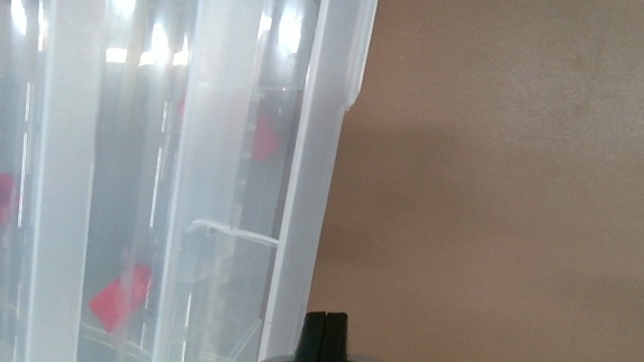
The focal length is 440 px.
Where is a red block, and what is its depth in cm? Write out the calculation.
Location: (121, 297)
Edge pixels: (112, 281), (136, 309)
Size in the image = sqrt((136 - 112)^2 + (309 - 281)^2) = 37 px
Physical size ≈ 1.8 cm
Depth = focal length * physical size / size in the image = 440 * 1.8 / 37 = 21.4 cm
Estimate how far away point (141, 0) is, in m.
0.19
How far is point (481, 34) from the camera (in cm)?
29.6
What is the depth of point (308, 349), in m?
0.13
